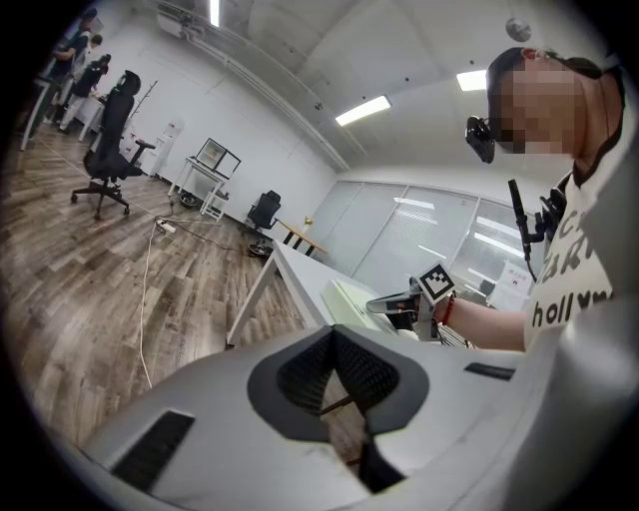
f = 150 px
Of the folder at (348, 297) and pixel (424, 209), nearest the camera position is the folder at (348, 297).
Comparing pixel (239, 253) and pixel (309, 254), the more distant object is pixel (309, 254).
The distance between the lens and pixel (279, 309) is 144 centimeters.
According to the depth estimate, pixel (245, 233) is 287 centimeters from the camera.
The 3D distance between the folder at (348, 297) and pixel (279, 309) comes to 130 centimeters.
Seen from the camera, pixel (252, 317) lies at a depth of 111 centimeters.
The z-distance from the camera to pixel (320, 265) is 90 centimeters.
